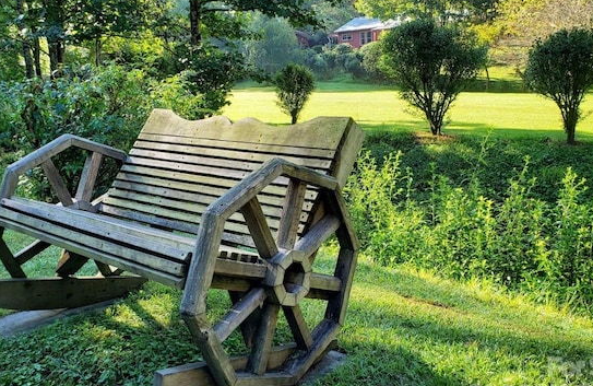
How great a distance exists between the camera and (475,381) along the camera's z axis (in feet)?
8.70

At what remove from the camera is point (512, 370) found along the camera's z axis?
111 inches

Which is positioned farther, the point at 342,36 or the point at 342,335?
the point at 342,36

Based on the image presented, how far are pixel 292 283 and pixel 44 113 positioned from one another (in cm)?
511

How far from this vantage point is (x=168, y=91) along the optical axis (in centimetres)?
749

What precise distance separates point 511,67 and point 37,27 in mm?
23009

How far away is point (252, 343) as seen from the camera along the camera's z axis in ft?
7.96

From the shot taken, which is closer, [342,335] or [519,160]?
[342,335]

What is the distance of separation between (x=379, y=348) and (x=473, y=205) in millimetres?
3617

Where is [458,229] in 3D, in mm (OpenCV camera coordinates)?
(1675, 373, 5699)

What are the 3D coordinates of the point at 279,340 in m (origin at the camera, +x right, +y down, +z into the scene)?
(-0.10, 0.83, 3.12)

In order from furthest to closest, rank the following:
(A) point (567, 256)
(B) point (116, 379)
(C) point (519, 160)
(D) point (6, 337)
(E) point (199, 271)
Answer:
(C) point (519, 160)
(A) point (567, 256)
(D) point (6, 337)
(B) point (116, 379)
(E) point (199, 271)

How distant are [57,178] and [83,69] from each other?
413 cm

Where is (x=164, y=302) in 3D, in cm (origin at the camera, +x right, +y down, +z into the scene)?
(-88, 72, 370)

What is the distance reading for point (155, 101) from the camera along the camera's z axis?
719 centimetres

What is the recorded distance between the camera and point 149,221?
351cm

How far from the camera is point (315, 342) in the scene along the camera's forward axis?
9.03 feet

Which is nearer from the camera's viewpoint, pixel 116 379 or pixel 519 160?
pixel 116 379

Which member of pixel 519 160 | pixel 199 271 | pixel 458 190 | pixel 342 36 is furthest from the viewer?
pixel 342 36

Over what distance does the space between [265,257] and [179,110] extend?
560 cm

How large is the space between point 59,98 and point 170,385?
17.6ft

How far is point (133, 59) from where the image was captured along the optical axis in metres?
11.4

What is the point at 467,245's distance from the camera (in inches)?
217
